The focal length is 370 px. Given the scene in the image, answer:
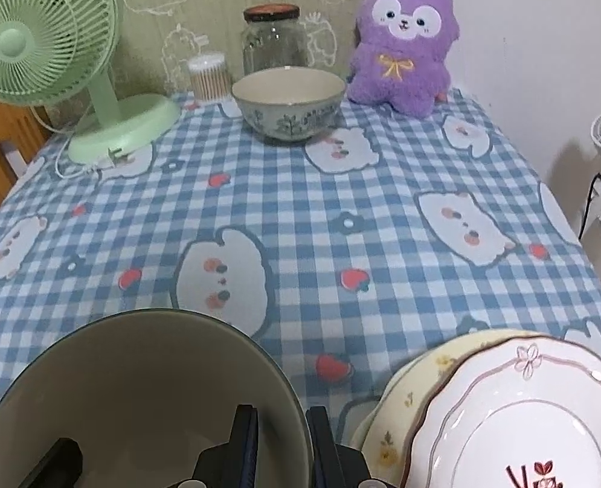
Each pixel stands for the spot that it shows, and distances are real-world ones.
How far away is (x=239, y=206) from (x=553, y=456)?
325mm

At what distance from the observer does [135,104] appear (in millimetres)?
501

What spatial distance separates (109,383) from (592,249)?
1.22 m

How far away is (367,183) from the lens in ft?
1.21

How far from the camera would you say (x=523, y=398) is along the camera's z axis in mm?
180

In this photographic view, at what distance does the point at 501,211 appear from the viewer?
1.151 feet

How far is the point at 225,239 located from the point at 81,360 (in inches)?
7.92

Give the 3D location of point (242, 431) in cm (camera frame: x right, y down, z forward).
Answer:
(-1.6, 5.1, 9.3)

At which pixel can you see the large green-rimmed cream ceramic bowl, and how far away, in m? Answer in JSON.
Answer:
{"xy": [136, 441], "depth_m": 0.132}

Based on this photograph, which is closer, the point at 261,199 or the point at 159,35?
the point at 261,199

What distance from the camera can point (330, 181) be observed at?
0.37 meters

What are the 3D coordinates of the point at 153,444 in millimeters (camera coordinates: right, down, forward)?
(-62, 82, 132)

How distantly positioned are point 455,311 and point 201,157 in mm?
315

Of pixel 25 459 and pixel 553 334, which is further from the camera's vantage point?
pixel 553 334

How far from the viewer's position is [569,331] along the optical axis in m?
0.25

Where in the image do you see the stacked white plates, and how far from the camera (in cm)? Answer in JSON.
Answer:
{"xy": [523, 471], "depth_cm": 15.6}

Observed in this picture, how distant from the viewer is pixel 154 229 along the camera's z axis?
0.33 m

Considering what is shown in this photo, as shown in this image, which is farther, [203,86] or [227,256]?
[203,86]

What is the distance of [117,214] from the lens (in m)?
0.36
